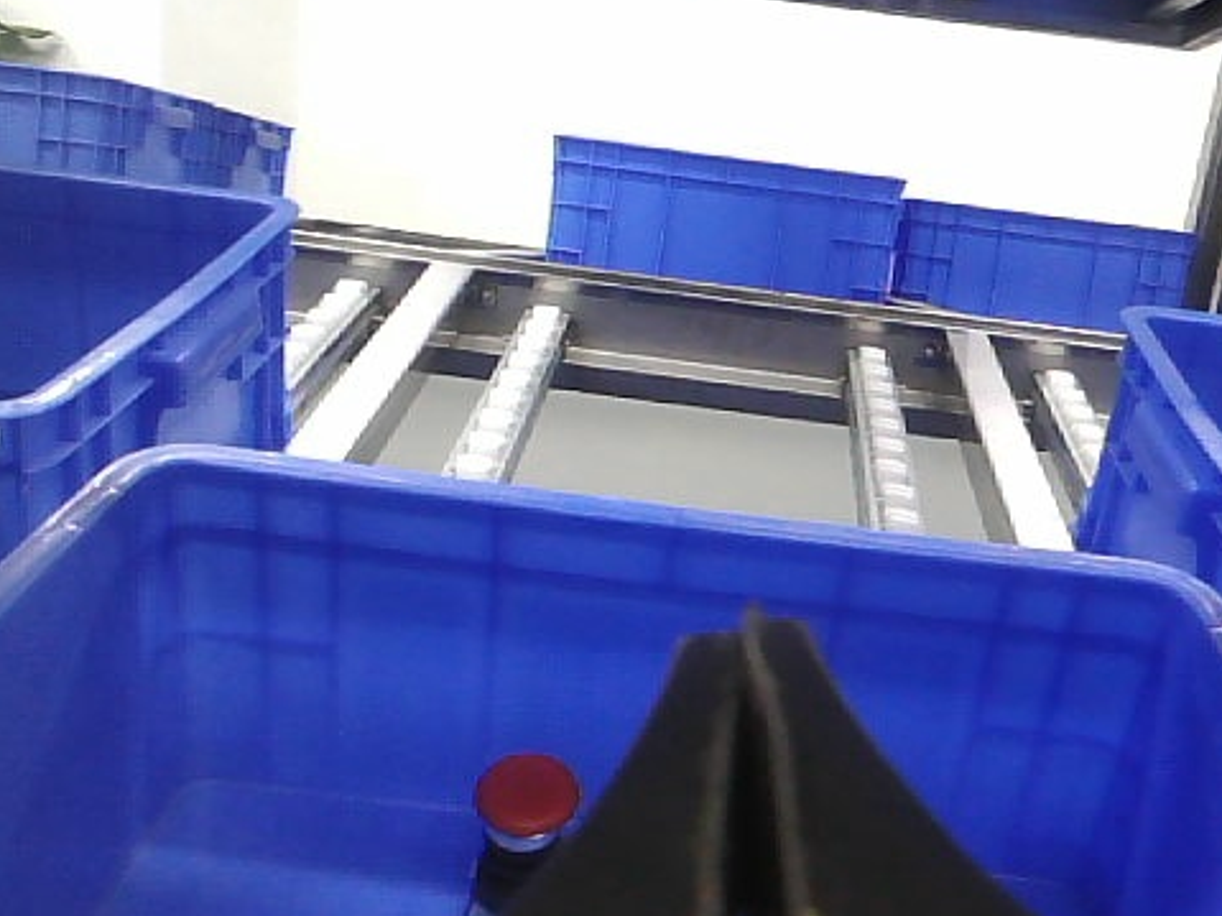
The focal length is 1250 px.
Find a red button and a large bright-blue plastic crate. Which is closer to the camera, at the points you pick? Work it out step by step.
Red button: at (526, 792), depth ~ 46.7 cm
Large bright-blue plastic crate: at (639, 210), depth ~ 152.4 cm
Depths: 46.7 < 152.4
Closer: red button
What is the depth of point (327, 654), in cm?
52.1
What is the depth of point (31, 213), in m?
0.79
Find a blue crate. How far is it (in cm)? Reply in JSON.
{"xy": [986, 261], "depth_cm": 188.1}
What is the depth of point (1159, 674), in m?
0.50
